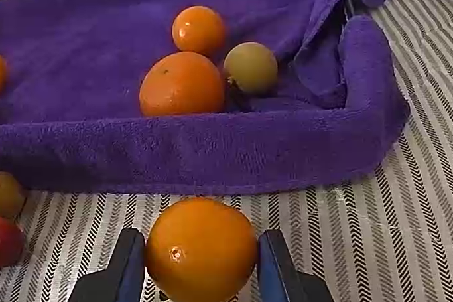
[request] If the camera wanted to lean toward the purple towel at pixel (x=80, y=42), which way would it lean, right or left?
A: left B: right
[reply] A: left
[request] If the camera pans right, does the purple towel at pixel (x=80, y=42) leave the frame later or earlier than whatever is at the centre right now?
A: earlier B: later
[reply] A: earlier
